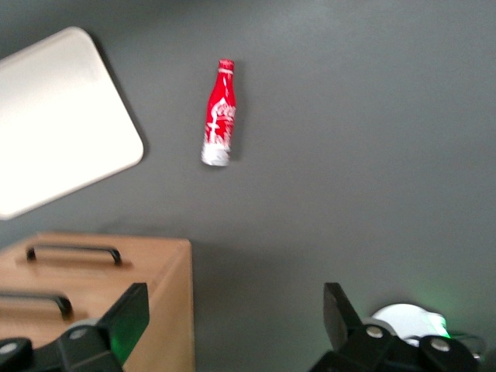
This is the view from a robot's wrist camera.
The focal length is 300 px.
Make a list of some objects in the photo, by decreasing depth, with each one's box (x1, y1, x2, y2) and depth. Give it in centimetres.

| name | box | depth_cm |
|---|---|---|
| white rectangular tray | [0, 27, 143, 219] | 58.1 |
| red coca-cola bottle | [202, 59, 236, 166] | 52.5 |
| wooden drawer box | [0, 232, 194, 372] | 48.2 |

